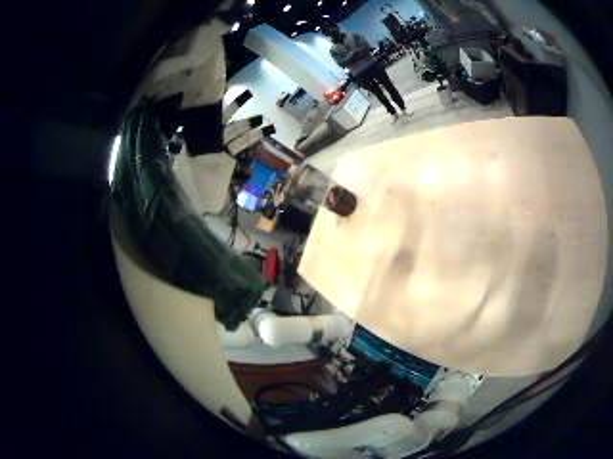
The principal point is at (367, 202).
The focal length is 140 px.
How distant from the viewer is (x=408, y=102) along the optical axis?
2040 millimetres

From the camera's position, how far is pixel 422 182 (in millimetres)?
460

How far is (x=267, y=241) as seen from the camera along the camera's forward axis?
7.278 ft

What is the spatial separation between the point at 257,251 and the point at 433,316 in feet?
8.722

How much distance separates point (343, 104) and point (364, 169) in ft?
8.132

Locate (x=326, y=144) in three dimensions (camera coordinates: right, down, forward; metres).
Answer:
(-0.999, -1.401, 3.259)

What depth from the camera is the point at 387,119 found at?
2168 mm

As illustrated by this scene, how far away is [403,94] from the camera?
2261 millimetres

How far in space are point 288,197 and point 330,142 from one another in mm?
2367

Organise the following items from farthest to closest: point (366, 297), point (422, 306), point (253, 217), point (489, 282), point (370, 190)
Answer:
point (253, 217)
point (370, 190)
point (366, 297)
point (422, 306)
point (489, 282)

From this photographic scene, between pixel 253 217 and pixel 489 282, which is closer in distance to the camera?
pixel 489 282

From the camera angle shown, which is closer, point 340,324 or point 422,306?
point 422,306

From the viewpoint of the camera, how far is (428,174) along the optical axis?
1.495 ft

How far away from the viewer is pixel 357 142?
240.7cm

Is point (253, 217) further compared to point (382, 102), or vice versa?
point (253, 217)

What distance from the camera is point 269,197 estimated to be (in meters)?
1.611

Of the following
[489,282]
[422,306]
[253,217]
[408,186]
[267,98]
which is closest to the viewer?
[489,282]

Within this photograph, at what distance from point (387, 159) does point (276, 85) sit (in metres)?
4.798

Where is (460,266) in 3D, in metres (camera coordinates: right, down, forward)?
(0.222, 0.155, 0.288)

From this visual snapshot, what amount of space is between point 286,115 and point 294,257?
383.4 centimetres

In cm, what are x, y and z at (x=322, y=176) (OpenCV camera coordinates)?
(-16.7, -9.4, 51.4)

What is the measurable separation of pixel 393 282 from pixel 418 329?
15.0 cm

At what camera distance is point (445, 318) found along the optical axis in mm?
252
